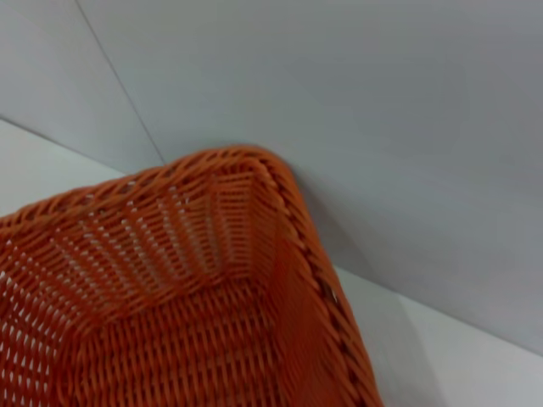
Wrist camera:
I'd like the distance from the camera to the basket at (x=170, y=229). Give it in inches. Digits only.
12.3
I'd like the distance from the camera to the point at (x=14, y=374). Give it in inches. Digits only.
11.8
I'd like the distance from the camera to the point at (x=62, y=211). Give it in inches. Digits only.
11.7
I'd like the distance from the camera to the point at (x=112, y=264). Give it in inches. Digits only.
12.7
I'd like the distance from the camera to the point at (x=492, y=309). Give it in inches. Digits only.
10.6
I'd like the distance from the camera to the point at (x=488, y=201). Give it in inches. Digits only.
8.2
